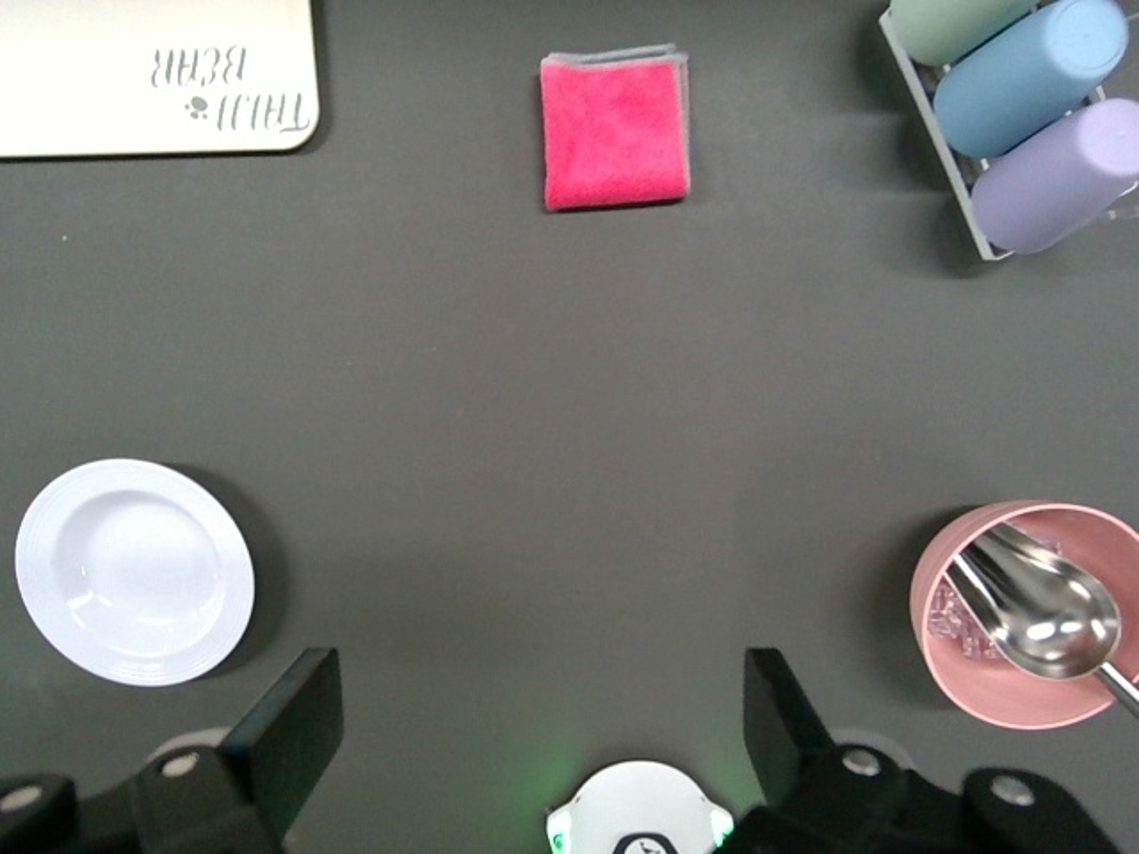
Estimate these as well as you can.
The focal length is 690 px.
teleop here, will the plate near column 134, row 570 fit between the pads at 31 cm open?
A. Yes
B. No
A
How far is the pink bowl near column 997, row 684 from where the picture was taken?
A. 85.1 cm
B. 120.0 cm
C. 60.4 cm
C
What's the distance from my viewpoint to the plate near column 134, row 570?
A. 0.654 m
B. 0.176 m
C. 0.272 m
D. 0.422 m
A
